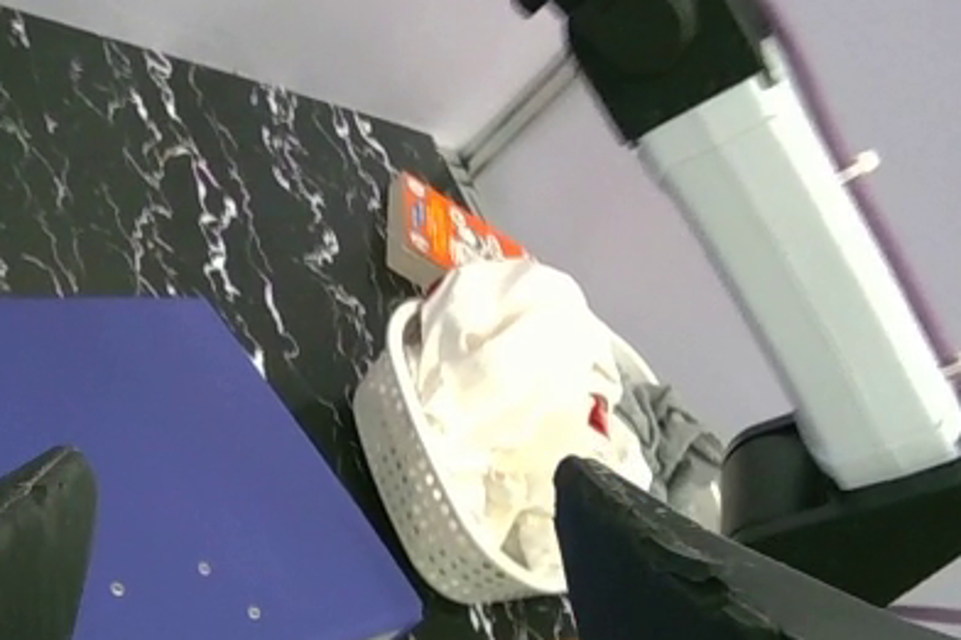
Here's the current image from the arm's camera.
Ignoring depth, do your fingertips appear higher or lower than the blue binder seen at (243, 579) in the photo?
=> Higher.
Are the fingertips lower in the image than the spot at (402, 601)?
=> No.
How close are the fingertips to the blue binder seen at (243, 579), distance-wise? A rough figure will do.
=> Around 38cm.
